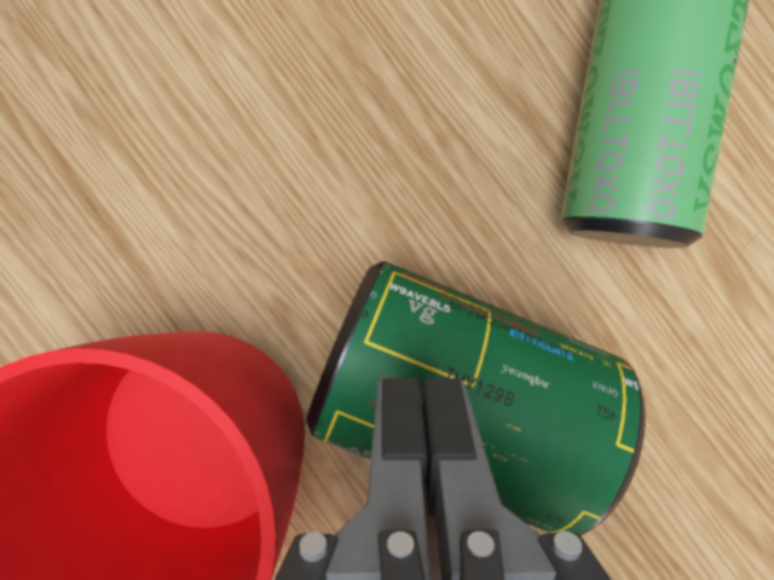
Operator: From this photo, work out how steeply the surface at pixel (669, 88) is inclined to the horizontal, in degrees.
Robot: 13°
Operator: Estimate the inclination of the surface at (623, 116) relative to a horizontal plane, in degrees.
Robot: 42°
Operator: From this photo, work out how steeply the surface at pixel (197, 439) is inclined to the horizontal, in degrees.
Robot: 0°
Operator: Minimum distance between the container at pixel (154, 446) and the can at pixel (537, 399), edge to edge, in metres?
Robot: 0.007 m
